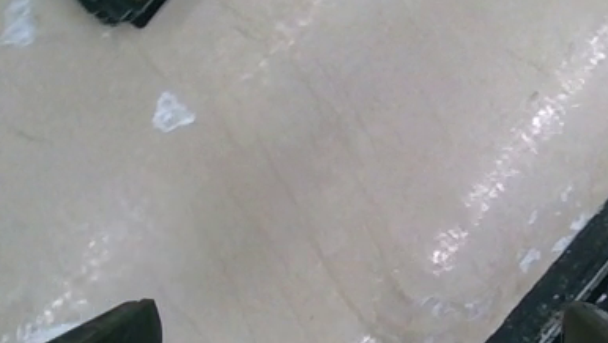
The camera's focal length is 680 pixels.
the point at <375, 104> z distance from camera:
12 in
the point at <101, 128> / the point at <375, 104> distance:
5 in
the point at <300, 24> → the point at <81, 8> length:
4 in
